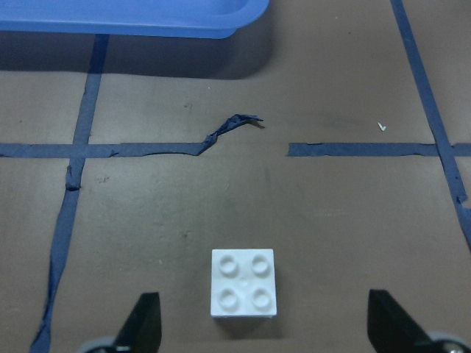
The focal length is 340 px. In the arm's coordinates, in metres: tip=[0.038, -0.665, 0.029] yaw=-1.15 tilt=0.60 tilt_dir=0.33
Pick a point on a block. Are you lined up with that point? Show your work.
Block: pixel (243, 272)
Going straight down, the gripper lands at: (260, 301)
Gap right in the picture: about -0.008 m
Gap up in the picture: about 0.014 m
Picture right, in the arm's axes = (cos(yaw), sin(yaw)) = (cos(-1.15), sin(-1.15)) = (0.408, -0.913)
Picture up, in the arm's axes = (-sin(yaw), cos(yaw)) = (0.913, 0.408)
Move = gap right * picture right + gap up * picture up = -0.008 * (0.408, -0.913) + 0.014 * (0.913, 0.408) = (0.010, 0.013) m
Goal = tip + move = (0.038, -0.665) + (0.010, 0.013) = (0.048, -0.652) m
Distance to move = sqrt(0.010^2 + 0.013^2) = 0.016 m
Lined up (within 0.02 m)? 0.016 < 0.02, so yes
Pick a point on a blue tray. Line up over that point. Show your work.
Blue tray: pixel (200, 18)
Going straight down, the gripper lands at: (260, 301)
Gap right in the picture: about -0.033 m
Gap up in the picture: about 0.178 m
Picture right, in the arm's axes = (cos(yaw), sin(yaw)) = (cos(-1.15), sin(-1.15)) = (0.408, -0.913)
Picture up, in the arm's axes = (-sin(yaw), cos(yaw)) = (0.913, 0.408)
Move = gap right * picture right + gap up * picture up = -0.033 * (0.408, -0.913) + 0.178 * (0.913, 0.408) = (0.149, 0.103) m
Goal = tip + move = (0.038, -0.665) + (0.149, 0.103) = (0.187, -0.562) m
Distance to move = sqrt(0.149^2 + 0.103^2) = 0.181 m
Lined up before the move (within 0.02 m)? 0.181 >= 0.02, so no
